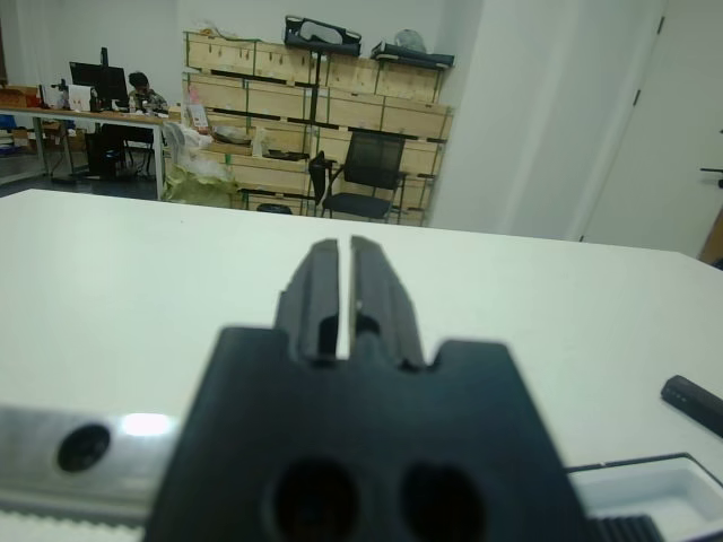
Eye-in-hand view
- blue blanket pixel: Not found.
- person in frame: Yes.
